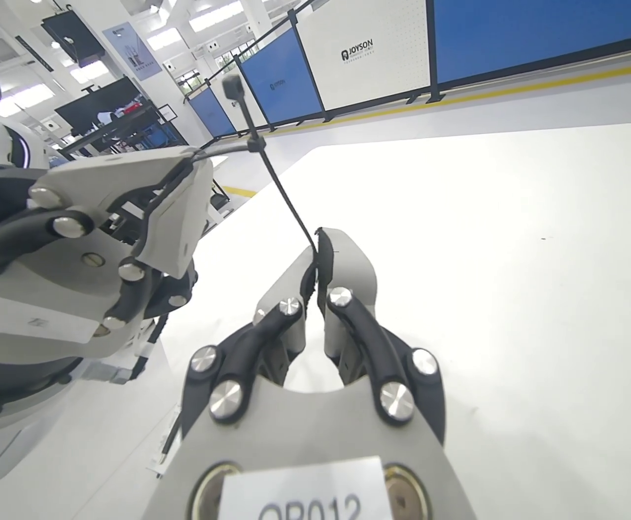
Which one is more in the foreground, the spot at pixel <482, 61> or the spot at pixel <526, 30>?
[1] the spot at pixel <482, 61> [2] the spot at pixel <526, 30>
Answer: 2
Camera distance of the spot at pixel <576, 116>?
[1] 8.1 ft [2] 3.8 ft [3] 1.8 ft
Answer: 2
The spot at pixel <567, 451> — depth?
[1] 0.4 ft [2] 0.3 ft
Answer: 1
